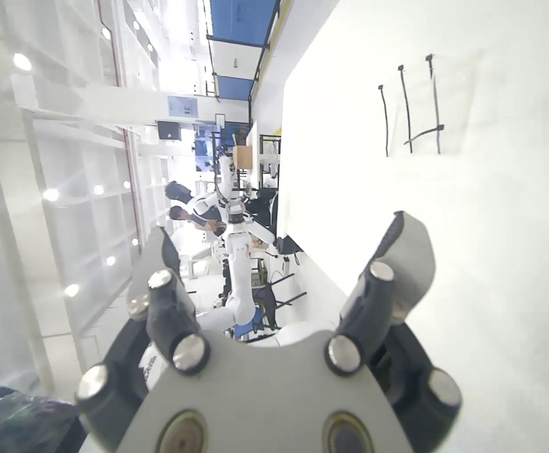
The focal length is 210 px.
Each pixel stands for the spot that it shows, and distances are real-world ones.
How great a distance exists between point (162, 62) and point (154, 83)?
1.819 feet

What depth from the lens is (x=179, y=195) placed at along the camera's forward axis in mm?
1964

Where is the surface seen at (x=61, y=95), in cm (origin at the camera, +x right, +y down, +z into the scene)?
(-413.0, -254.9, 368.7)

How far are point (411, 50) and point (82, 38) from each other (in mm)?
6579

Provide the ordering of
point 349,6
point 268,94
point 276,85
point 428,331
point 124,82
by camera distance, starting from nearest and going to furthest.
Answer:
point 428,331
point 349,6
point 276,85
point 268,94
point 124,82

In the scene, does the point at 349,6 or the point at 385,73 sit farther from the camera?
the point at 349,6

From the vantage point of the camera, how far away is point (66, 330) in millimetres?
3520

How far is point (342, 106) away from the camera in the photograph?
0.396 metres

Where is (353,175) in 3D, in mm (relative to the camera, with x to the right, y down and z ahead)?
(153, -98, 373)

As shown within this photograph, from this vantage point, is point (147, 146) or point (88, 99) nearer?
point (88, 99)

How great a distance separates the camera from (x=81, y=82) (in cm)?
390.8

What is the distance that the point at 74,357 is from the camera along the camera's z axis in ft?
11.875

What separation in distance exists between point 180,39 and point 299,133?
21.119 feet

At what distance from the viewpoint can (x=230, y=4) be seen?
2543 mm

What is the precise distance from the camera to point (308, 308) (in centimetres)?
236.7

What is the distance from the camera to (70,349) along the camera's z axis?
3.571 m

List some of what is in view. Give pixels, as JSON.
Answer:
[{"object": "zip ties", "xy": [406, 109]}]

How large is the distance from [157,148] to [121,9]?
2.977 meters
